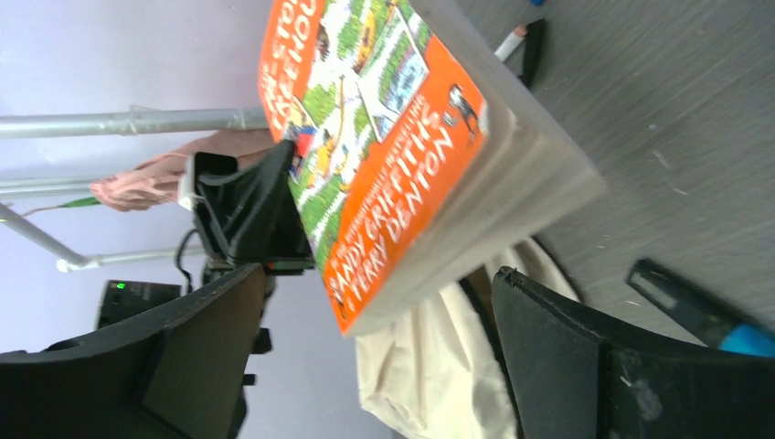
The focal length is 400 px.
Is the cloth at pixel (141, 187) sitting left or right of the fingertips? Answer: It's left for the cloth at pixel (141, 187).
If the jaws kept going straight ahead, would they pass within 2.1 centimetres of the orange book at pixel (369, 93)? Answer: No
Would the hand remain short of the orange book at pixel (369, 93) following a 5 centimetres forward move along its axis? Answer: Yes
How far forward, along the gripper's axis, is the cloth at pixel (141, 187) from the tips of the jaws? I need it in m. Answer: About 0.199 metres along the axis.
